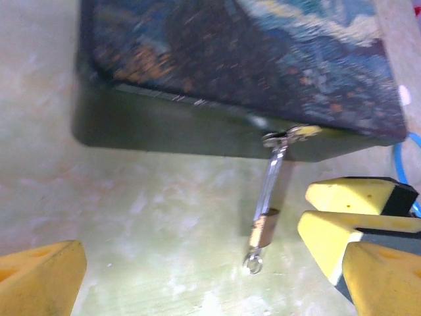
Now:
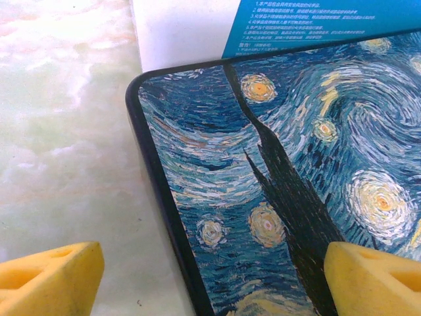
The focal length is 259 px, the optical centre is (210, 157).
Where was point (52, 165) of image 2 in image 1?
out of view
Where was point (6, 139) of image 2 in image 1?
out of view
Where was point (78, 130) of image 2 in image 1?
out of view
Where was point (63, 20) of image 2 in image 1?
out of view
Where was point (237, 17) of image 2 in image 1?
out of view
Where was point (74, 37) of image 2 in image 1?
out of view
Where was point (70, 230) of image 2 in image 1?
out of view
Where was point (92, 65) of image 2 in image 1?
out of view
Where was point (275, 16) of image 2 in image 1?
out of view
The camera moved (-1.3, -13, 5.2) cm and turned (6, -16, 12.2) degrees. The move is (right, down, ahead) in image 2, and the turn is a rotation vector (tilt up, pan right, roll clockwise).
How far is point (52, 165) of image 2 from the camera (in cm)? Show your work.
In image 1: out of view, so can't triangulate
Depth by eye ≈ 17.2 cm
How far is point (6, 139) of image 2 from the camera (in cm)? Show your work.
In image 1: out of view, so can't triangulate
Depth by eye ≈ 17.3 cm
